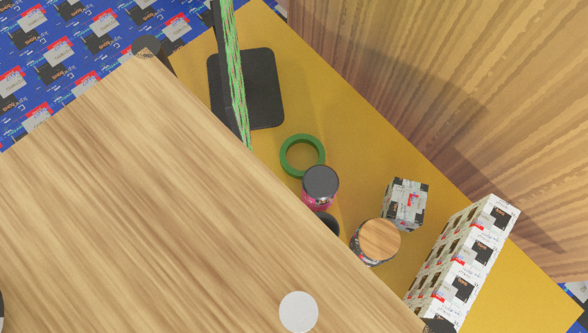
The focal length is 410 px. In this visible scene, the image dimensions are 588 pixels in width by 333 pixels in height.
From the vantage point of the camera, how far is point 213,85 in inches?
38.68

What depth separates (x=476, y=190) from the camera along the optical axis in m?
1.07

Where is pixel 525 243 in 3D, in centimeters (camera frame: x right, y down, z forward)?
(59.9, 20.0, 104.9)

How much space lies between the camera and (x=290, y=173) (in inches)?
35.32

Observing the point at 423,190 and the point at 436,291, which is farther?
the point at 423,190

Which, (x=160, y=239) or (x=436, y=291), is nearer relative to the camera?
(x=160, y=239)

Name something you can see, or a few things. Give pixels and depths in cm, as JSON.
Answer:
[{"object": "can", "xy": [319, 187], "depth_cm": 79.6}, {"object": "jar", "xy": [375, 241], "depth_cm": 75.7}, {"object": "monitor", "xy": [254, 76], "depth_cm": 99.1}]

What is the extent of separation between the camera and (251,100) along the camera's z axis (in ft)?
3.18

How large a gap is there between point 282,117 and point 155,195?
28.85 inches

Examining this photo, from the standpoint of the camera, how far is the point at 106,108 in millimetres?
255

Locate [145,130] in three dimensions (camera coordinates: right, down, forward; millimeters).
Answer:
(-92, -22, 251)

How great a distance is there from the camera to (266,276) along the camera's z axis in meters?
0.22

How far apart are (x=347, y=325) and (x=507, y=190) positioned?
0.89 metres

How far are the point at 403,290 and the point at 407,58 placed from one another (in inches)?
20.32

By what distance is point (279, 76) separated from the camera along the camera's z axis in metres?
1.00

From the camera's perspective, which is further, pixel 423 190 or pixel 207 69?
pixel 207 69

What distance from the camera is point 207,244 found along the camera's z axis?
22.8 cm

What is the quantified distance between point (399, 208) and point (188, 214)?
632mm
